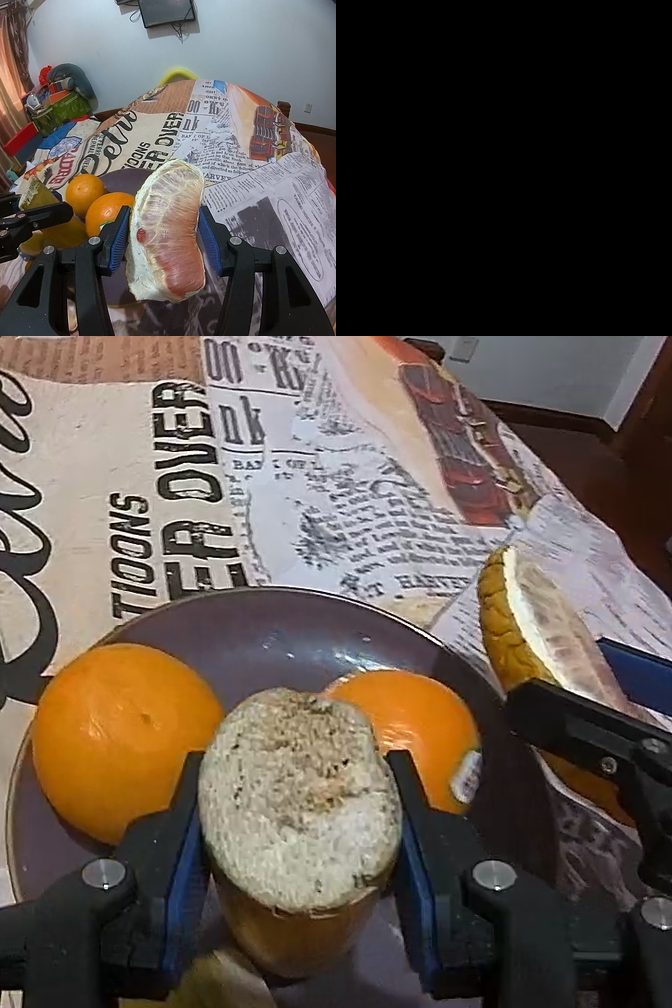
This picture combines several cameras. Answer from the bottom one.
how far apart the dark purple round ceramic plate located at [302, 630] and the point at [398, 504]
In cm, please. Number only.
14.9

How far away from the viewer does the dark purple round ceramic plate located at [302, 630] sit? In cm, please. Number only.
23.0

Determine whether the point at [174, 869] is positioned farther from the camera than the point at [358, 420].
no

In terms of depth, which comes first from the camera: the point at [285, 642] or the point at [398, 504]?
point at [285, 642]

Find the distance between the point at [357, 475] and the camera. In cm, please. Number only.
36.0

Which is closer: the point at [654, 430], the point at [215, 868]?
point at [215, 868]

